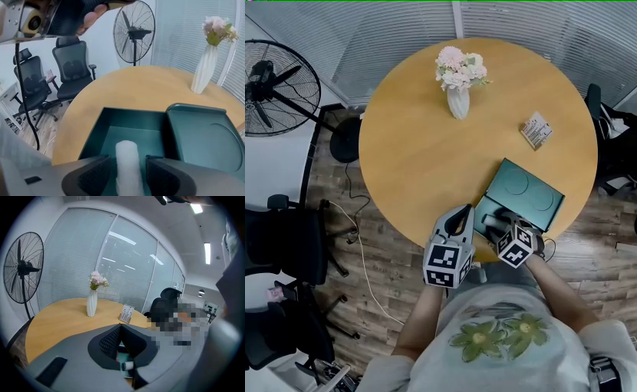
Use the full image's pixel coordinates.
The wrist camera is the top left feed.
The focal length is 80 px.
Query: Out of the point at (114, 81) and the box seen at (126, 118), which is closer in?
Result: the box seen at (126, 118)
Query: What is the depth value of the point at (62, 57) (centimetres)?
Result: approximately 115.8 cm
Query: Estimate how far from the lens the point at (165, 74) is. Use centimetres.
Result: approximately 48.6 cm
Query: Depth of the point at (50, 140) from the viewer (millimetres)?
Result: approximately 924 mm
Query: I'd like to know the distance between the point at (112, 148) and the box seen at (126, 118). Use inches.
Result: approximately 2.5 in
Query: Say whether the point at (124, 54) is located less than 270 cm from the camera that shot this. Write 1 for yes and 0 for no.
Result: 1
